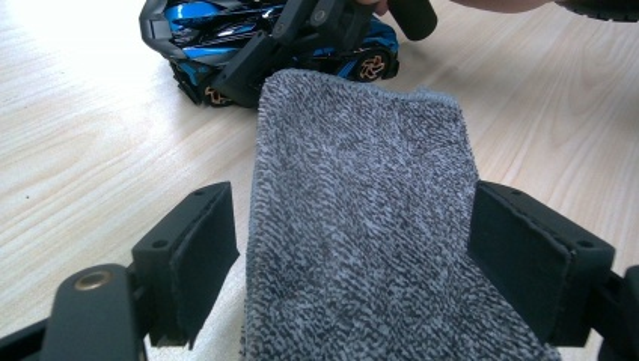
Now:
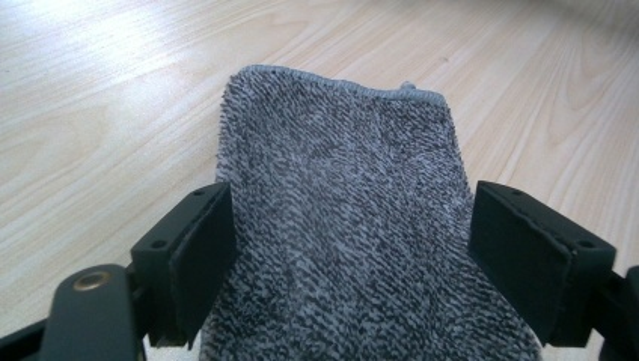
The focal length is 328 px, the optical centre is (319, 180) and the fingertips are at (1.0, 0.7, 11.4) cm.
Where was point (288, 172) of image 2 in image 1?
[321, 160]
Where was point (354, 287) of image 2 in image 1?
[382, 257]
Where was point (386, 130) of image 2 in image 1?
[404, 127]
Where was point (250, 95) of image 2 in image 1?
[286, 94]
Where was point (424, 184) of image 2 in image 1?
[439, 174]
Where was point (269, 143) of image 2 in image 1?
[301, 136]
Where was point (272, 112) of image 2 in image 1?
[303, 109]
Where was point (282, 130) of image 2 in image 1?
[313, 125]
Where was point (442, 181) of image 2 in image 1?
[455, 172]
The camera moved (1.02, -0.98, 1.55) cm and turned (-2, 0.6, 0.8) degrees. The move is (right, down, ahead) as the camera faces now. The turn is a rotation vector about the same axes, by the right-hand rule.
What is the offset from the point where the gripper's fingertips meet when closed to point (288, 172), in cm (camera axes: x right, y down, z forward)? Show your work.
Same point in image 1: (321, 160)
Lens distortion: small
Corrected for the turn = (321, 160) rotated by (2, -0.6, -0.8) degrees = (317, 148)
Parallax in x = 317 - 288 = 29 px
Pixels from centre = 317 - 319 = -2 px
Depth = (focal length * move right - pixels from centre * move ahead) / parallax = (328 * 1.02 - (-2) * 1.55) / 29 = (334.56 - (-3.1)) / 29 = 337.66 / 29 = 11.6 cm
Right of the camera = (x - centre x) * depth / focal length = (288 - 319) * 11.6 / 328 = -1.1 cm
Down from the camera = (y - centre y) * depth / focal length = (172 - 180) * 11.6 / 328 = -0.3 cm
From the fingertips = (right, down, depth) - fingertips = (-1.1, -0.3, 11.6) - (1.0, 0.7, 11.4) = (-2.1, -1.0, 0.2) cm
Would closing now pinch that exact spot? maybe
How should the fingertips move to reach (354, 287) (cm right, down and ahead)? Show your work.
Same point in image 1: (382, 257)
Lens distortion: small
Corrected for the turn = (382, 257) rotated by (2, -0.6, -0.8) degrees = (379, 244)
Parallax in y = 244 - 287 = -43 px
Pixels from centre = 244 - 180 = 64 px
Depth = (focal length * move down - pixels from centre * move ahead) / parallax = (328 * (-0.98) - 64 * 1.55) / (-43) = (-321.44 - 99.2) / (-43) = -420.64 / (-43) = 9.8 cm
Right of the camera = (x - centre x) * depth / focal length = (354 - 319) * 9.8 / 328 = 1.0 cm
Down from the camera = (y - centre y) * depth / focal length = (287 - 180) * 9.8 / 328 = 3.2 cm
From the fingertips = (right, down, depth) - fingertips = (1.0, 3.2, 9.8) - (1.0, 0.7, 11.4) = (0.0, 2.5, -1.6) cm
Would closing now pinch that exact spot? no
